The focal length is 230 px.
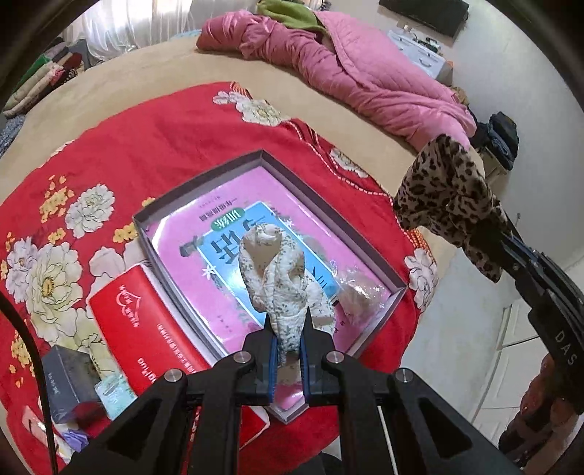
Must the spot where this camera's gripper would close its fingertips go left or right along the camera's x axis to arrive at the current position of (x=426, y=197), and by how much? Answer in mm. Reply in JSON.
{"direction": "right", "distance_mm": 91}

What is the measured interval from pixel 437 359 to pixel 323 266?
0.899m

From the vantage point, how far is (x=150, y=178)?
0.996ft

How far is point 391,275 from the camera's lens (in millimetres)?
280

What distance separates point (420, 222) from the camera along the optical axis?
141mm

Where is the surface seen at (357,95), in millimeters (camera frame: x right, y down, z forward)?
(187, -446, 489)

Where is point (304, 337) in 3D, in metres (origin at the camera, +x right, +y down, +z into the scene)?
(0.006, 0.035, 0.091)

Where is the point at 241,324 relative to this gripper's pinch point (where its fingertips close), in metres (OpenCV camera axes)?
(-0.055, 0.043, 0.109)

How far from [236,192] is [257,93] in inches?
15.32

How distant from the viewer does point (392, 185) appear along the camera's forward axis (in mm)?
409

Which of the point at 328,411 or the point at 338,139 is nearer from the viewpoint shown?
the point at 328,411

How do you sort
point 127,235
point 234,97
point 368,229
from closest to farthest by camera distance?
point 127,235 < point 368,229 < point 234,97

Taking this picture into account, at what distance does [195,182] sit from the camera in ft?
0.942

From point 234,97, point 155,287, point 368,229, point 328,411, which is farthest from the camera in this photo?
point 234,97

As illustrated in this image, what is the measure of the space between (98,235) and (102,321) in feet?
0.623

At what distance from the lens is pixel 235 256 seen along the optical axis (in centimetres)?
27.3

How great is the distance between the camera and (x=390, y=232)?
0.341 meters

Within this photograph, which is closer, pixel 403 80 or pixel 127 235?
pixel 127 235

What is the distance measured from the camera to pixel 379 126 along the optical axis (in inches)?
20.56

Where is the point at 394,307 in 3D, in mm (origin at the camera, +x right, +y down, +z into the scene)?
(130, 65, 253)

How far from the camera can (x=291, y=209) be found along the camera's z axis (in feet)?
1.060

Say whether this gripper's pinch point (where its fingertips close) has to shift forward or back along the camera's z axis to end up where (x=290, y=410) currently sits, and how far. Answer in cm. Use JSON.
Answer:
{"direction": "forward", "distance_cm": 6.4}

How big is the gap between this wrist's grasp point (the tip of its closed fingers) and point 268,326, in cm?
3.3

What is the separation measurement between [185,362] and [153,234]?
0.187 m

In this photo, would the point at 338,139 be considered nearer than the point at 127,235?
No

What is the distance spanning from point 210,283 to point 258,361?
0.191 m

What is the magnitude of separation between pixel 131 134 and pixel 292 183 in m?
0.369
